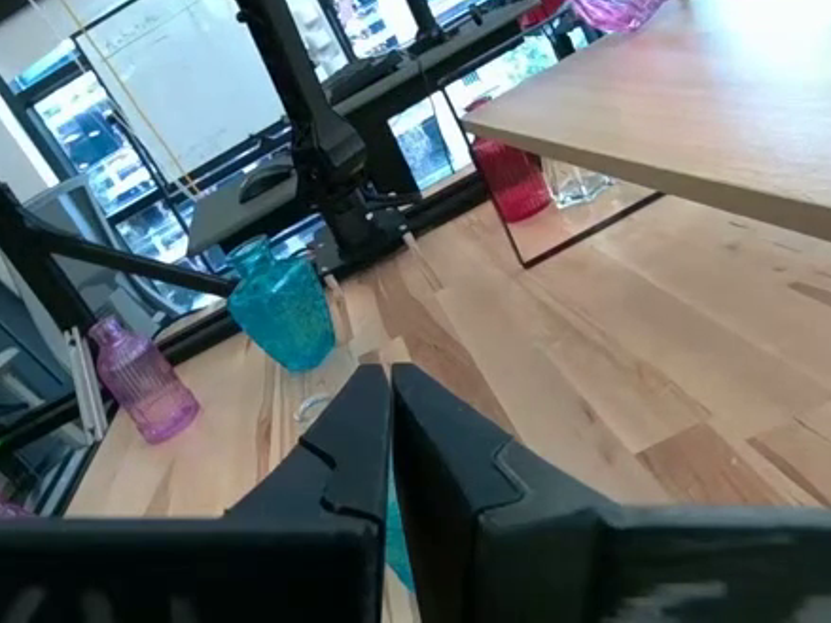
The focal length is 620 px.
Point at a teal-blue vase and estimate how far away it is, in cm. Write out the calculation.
Pixel: (277, 300)
Edges: (231, 252), (330, 351)
Apparent size = √((330 − 231)² + (351 − 252)²) = 140 px
True size ≈ 13.3 cm
Depth = focal length × true size / apparent size = 620 × 13.3 / 140 = 58.9 cm
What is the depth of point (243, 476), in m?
0.481
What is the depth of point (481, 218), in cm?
70.4
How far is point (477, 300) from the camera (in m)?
0.541
